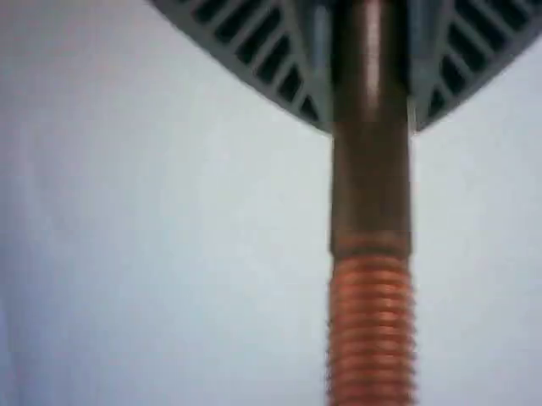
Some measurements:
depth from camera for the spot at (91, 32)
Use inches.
Roughly 12.9 in from the viewpoint.
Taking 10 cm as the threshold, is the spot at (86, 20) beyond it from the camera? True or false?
True.
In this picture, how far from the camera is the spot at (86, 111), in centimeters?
32.9 cm from the camera.
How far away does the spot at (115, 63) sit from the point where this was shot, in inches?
I'd estimate 12.8 in.
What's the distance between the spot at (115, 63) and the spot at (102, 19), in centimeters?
Estimated: 4.0 cm.
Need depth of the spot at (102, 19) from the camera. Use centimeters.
It's roughly 32.7 cm from the lens.
